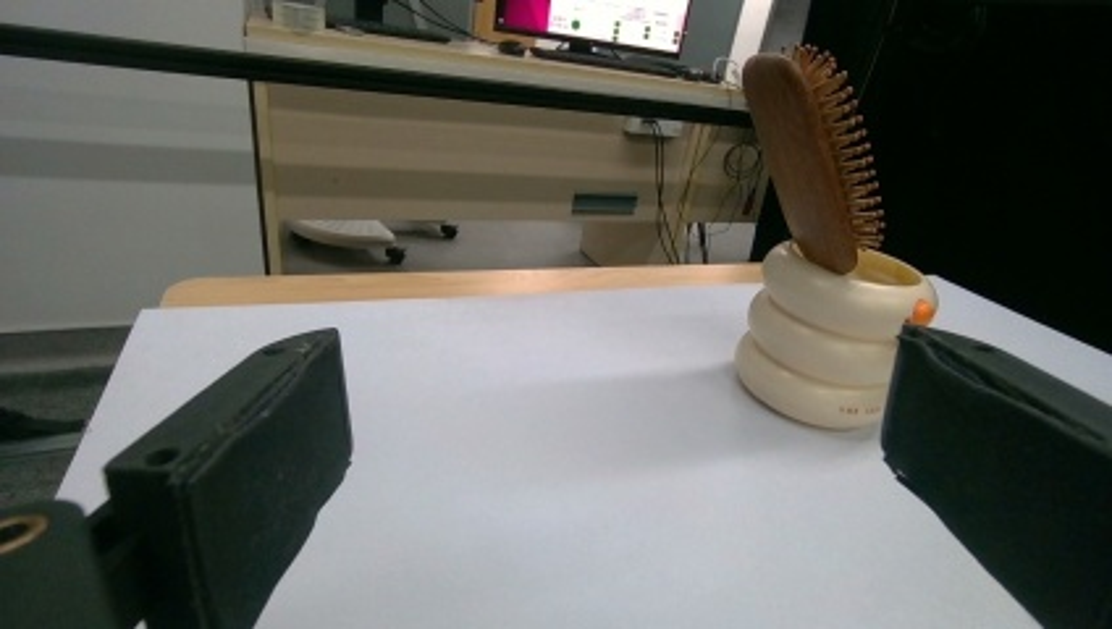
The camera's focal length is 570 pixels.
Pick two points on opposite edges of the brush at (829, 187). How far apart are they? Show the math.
Actual span ≈ 11.8 cm
Edge pixels: (786, 55), (855, 264)
Span in the image = √((855 - 786)² + (264 - 55)²) = 220 px
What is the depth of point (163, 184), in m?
1.20
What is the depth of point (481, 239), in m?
2.31
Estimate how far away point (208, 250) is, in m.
1.30
